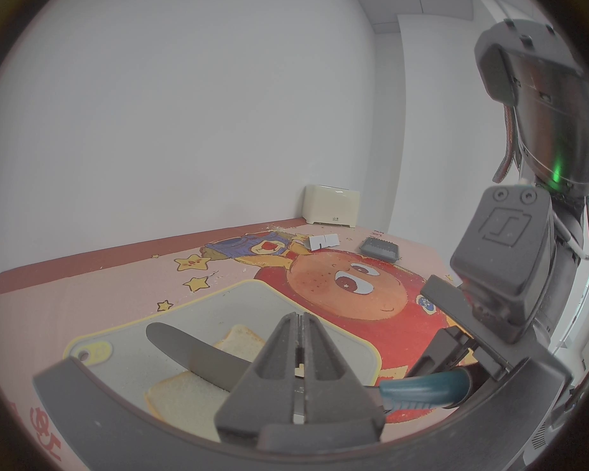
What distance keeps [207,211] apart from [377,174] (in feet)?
4.642

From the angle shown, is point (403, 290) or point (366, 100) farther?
point (366, 100)

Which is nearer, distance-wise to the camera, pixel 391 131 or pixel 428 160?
pixel 428 160

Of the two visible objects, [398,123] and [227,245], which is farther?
[398,123]

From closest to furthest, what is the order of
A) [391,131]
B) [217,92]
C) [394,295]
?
[394,295] < [217,92] < [391,131]

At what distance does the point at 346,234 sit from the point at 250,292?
454 mm

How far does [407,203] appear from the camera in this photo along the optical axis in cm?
113.5

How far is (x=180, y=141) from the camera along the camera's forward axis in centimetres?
30.5

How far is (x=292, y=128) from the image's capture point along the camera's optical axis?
565mm

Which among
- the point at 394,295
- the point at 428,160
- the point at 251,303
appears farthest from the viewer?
the point at 428,160

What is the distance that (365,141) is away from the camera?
119.9 centimetres

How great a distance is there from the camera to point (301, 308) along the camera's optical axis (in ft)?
0.636

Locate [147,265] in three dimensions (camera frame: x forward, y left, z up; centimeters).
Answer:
(22.3, 25.0, -5.1)

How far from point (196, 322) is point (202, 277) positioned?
0.091 m

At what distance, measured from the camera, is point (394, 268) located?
34.6 cm

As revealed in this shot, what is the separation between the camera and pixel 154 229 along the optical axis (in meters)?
0.313

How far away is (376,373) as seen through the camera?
11.3 centimetres

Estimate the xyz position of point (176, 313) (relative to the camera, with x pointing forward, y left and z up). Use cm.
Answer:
(15.1, 13.2, -8.7)

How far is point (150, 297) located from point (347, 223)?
0.690m

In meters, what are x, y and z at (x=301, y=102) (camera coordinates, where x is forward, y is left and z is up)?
(0.556, -0.026, 0.539)

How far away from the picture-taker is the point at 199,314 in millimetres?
159

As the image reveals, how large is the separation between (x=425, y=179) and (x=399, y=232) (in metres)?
0.471

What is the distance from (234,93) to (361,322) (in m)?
0.587
